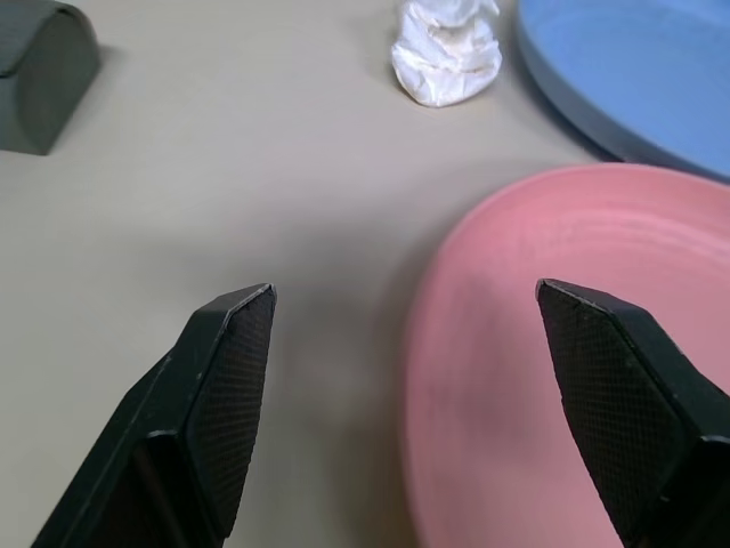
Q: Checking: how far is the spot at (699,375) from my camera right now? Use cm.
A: 6.3
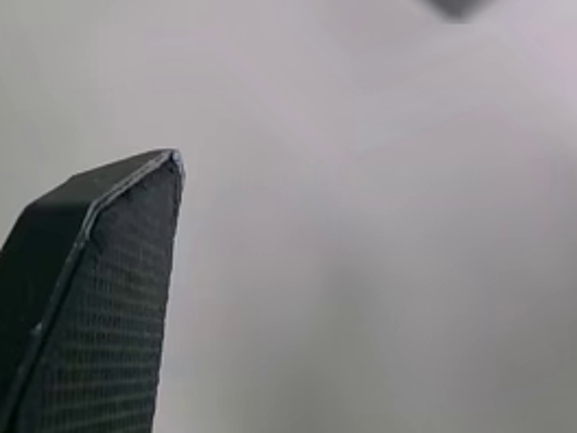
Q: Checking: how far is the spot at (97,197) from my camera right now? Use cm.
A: 8.0
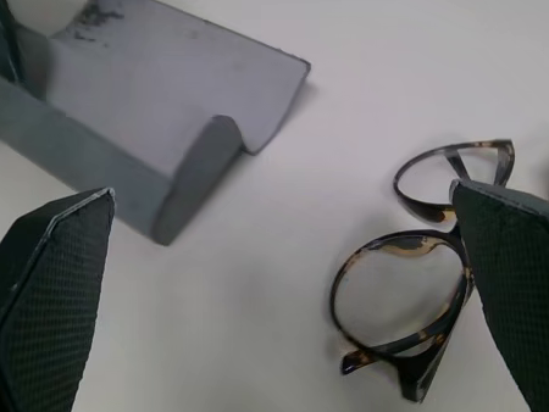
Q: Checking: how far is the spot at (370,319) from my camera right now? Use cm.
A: 19.0
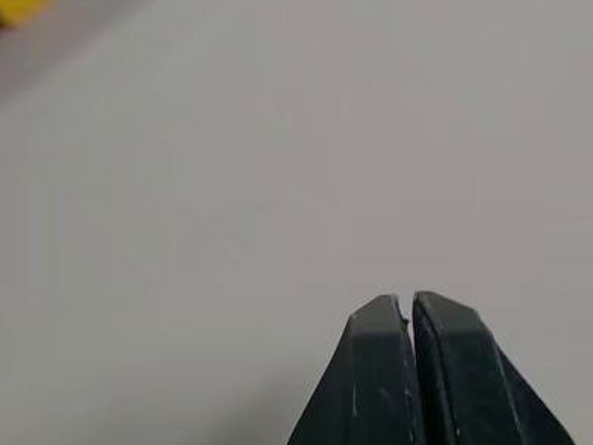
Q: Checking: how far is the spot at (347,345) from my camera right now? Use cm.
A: 7.7
